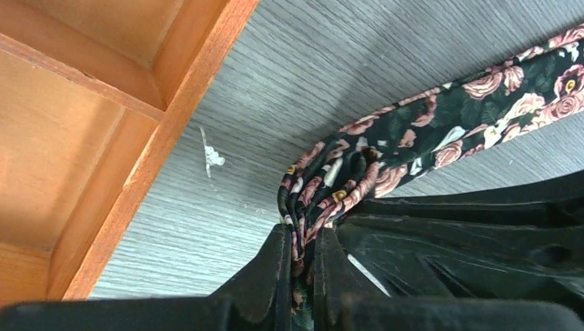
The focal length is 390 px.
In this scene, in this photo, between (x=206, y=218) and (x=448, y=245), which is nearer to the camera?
(x=448, y=245)

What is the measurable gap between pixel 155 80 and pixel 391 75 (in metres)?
0.109

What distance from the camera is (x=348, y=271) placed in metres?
0.096

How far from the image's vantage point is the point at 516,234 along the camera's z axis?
11.5cm

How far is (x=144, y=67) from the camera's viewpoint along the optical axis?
136mm

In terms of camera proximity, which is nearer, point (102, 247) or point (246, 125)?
point (102, 247)

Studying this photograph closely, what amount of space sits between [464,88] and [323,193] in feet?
0.329

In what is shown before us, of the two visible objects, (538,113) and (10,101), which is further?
(538,113)

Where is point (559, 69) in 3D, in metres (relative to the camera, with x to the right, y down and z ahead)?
(0.149, -0.053, 0.214)

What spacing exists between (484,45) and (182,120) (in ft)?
0.541

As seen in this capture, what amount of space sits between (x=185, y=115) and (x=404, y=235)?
0.271ft

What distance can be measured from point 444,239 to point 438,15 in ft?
0.357

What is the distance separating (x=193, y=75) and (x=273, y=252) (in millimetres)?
53

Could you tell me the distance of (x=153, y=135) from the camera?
10.5cm

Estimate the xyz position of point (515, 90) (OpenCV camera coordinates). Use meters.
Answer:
(0.119, -0.040, 0.207)

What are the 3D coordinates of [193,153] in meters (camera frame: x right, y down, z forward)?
(-0.041, -0.005, 0.165)

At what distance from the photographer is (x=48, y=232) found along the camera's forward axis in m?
0.153

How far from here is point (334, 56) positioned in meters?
0.170

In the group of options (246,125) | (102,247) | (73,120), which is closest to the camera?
(102,247)

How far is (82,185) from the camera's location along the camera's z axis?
0.493ft

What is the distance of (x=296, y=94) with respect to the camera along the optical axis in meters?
0.171

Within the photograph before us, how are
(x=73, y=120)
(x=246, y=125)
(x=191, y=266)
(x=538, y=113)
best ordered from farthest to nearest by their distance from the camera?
(x=538, y=113), (x=191, y=266), (x=246, y=125), (x=73, y=120)

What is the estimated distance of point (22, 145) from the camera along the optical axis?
0.136 meters
